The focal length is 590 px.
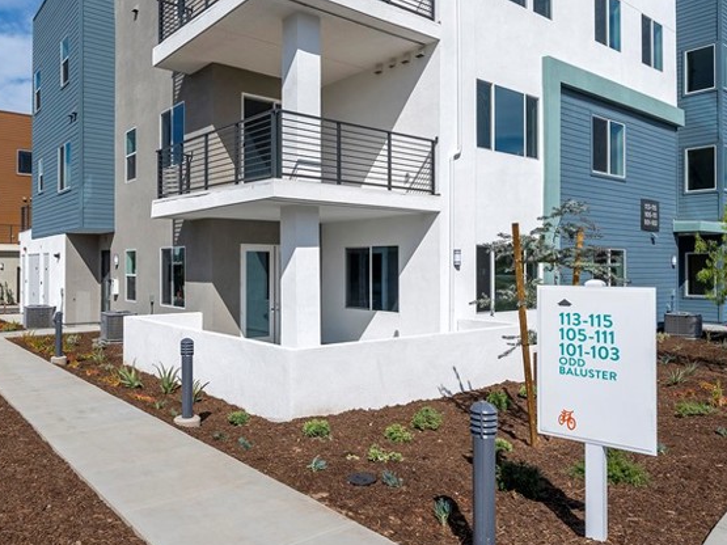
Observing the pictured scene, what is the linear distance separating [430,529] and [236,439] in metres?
3.60

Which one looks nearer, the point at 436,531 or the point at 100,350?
the point at 436,531

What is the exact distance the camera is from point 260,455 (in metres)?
7.46

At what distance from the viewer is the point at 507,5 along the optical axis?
46.0ft

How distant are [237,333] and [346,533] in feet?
30.8

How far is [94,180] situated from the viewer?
2055cm

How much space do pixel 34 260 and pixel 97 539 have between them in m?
25.3

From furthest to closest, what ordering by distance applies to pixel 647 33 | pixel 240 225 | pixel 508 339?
pixel 647 33 > pixel 240 225 > pixel 508 339

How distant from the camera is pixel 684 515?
584cm

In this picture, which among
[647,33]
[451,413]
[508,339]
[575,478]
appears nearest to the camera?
[575,478]

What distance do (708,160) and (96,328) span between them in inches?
940

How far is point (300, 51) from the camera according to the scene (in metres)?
10.6

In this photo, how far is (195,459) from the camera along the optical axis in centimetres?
721

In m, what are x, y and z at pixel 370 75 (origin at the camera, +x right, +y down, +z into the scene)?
(0.12, -4.73, 13.93)

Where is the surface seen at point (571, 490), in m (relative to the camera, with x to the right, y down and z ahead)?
(2.18, 2.30, 6.41)

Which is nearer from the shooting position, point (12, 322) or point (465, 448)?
point (465, 448)

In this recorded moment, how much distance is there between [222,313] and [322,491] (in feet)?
27.9

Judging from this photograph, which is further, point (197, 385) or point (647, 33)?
point (647, 33)

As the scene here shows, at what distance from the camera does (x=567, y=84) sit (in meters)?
15.7

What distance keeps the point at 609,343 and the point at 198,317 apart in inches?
406

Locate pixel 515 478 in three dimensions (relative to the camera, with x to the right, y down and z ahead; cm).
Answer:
(163, 223, 655)

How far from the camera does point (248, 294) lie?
572 inches

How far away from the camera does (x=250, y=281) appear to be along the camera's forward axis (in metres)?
14.6
